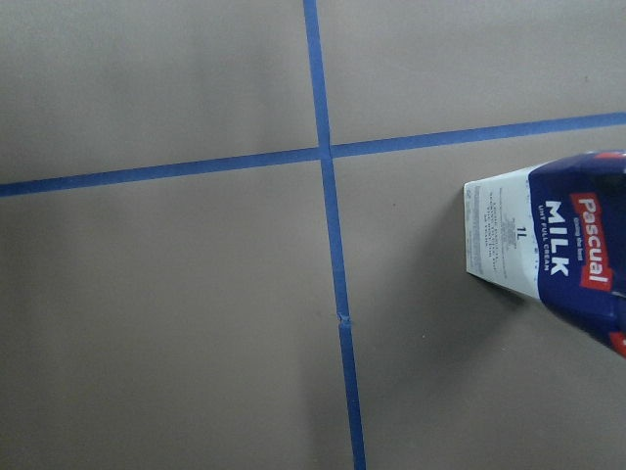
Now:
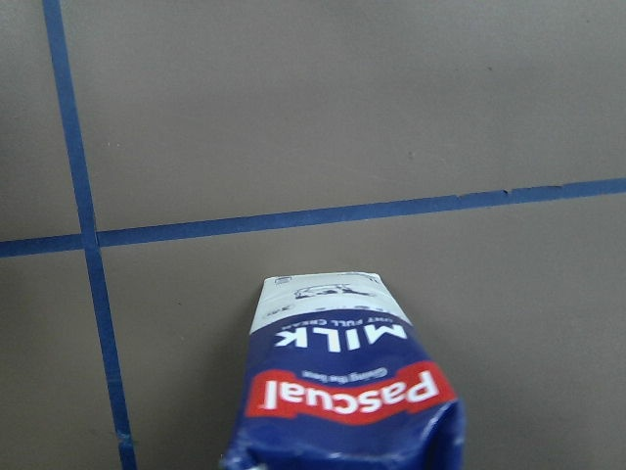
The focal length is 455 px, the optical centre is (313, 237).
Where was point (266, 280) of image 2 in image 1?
[466, 184]
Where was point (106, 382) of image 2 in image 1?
[331, 270]
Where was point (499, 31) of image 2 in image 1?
out of view
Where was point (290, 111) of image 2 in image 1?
[488, 44]
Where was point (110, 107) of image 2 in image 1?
[346, 45]
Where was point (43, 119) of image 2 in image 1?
[294, 56]
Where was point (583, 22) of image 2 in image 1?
out of view
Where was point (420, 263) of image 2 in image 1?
hidden
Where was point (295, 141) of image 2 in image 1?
[492, 69]
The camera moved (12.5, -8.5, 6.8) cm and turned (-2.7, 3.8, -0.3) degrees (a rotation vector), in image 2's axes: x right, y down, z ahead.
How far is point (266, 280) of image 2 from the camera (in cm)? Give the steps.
Same point in image 1: (466, 184)
Lens distortion: small
Without the rotation = (466, 184) rotated by (2.7, -3.8, 0.3) degrees = (434, 164)
Parallax in x = 434 − 266 = 168 px
Pixels from centre = 434 − 313 = 121 px
Depth = (focal length × move right − pixels from centre × move ahead) / parallax = (455 × 12.5 − 121 × 6.8) / 168 = (5687.5 − 822.8) / 168 = 4864.7 / 168 = 29.0 cm
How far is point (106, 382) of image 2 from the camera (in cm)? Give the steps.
Same point in image 1: (331, 270)
Lens distortion: small
Without the rotation = (331, 270) rotated by (2.7, -3.8, 0.3) degrees = (301, 249)
Parallax in x = 301 − 106 = 195 px
Pixels from centre = 301 − 313 = -12 px
Depth = (focal length × move right − pixels from centre × move ahead) / parallax = (455 × 12.5 − (-12) × 6.8) / 195 = (5687.5 − (-81.6)) / 195 = 5769.1 / 195 = 29.6 cm
